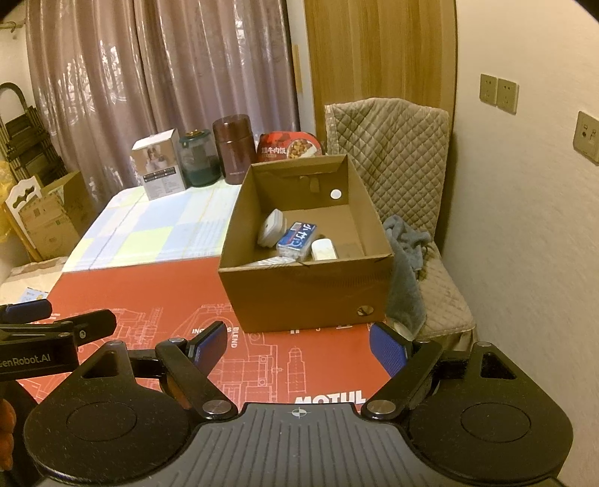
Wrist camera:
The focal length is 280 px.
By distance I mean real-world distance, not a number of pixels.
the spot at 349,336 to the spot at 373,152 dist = 0.634 metres.
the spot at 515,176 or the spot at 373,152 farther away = The spot at 373,152.
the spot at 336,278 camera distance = 0.336 metres.
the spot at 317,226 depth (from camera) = 0.596 metres.
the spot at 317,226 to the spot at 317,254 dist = 0.119 metres.
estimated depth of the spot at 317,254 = 0.494 metres.
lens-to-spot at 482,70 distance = 0.557 metres.
